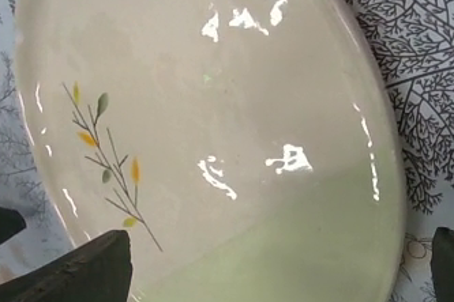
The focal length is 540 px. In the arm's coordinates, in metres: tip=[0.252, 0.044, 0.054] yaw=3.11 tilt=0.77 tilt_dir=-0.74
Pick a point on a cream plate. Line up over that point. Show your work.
Cream plate: at (205, 102)
Where the gripper would land: (343, 199)
Error right in the image ≈ -0.061 m
Error up in the image ≈ 0.022 m
Image right, in the arm's axes = (cos(yaw), sin(yaw)) = (cos(3.11), sin(3.11)) = (-1.000, 0.032)
Image up, in the arm's axes = (-sin(yaw), cos(yaw)) = (-0.032, -1.000)
Move = error right × image right + error up × image up = -0.061 × (-1.000, 0.032) + 0.022 × (-0.032, -1.000) = (0.060, -0.024) m
Goal = tip + move = (0.252, 0.044) + (0.060, -0.024) = (0.312, 0.020) m
Length of the move = √(0.060² + (-0.024)²) = 0.065 m
Lined up already (within 0.02 m)? 0.065 ≥ 0.02, so no
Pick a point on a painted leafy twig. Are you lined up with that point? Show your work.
Painted leafy twig: at (108, 159)
Where the gripper would land: (343, 199)
Error right in the image ≈ -0.129 m
Error up in the image ≈ -0.017 m, ignoring height (the point only appears above the landing spot because of the viewpoint)
Image right, in the arm's axes = (cos(yaw), sin(yaw)) = (cos(3.11), sin(3.11)) = (-1.000, 0.032)
Image up, in the arm's axes = (-sin(yaw), cos(yaw)) = (-0.032, -1.000)
Move = error right × image right + error up × image up = -0.129 × (-1.000, 0.032) + (-0.017) × (-0.032, -1.000) = (0.130, 0.013) m
Goal = tip + move = (0.252, 0.044) + (0.130, 0.013) = (0.382, 0.057) m
Length of the move = √(0.130² + 0.013²) = 0.131 m
Lined up (within 0.02 m)? 0.131 ≥ 0.02, so no
